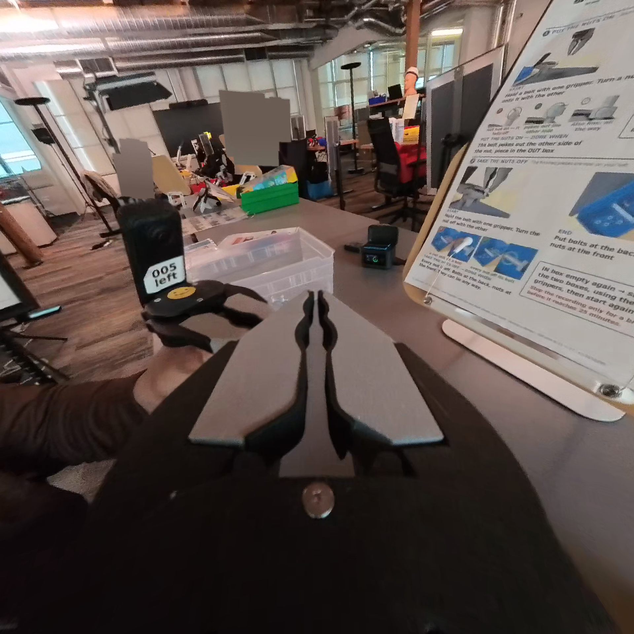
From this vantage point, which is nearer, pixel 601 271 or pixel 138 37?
pixel 601 271

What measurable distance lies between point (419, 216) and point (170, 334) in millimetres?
3257

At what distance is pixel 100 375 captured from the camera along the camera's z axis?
66.27 inches

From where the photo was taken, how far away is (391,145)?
7.670 feet

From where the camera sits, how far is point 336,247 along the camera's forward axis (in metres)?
0.806

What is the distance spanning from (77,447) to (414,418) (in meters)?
0.414

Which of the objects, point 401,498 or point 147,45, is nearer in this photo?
point 401,498

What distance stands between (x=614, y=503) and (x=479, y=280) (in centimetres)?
23.9

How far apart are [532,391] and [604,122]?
0.290 m

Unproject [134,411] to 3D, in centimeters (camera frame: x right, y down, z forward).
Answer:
(-20.3, 10.5, 29.7)

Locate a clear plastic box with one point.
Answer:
(274, 261)

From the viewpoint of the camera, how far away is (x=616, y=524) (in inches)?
8.85

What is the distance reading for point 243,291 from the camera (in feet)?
0.863

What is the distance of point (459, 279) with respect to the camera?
1.143ft

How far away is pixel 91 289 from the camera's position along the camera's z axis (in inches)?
113.02

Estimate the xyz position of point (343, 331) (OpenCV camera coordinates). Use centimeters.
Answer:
(1.0, 0.6, 10.2)

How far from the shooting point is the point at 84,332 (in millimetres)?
2151

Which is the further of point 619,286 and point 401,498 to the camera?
point 619,286
